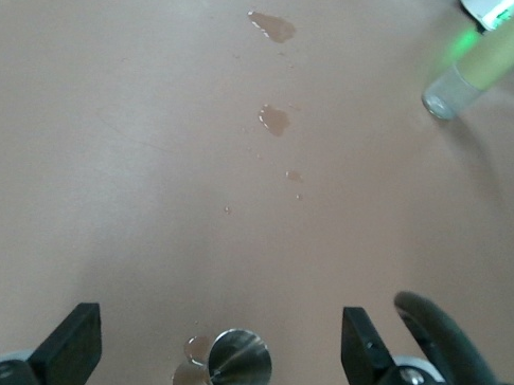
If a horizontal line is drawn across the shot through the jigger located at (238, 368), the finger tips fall above it.
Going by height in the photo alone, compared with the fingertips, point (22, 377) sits lower.
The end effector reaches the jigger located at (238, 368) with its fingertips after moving 0.4 centimetres to the right, 9.1 centimetres down and 12.4 centimetres forward.
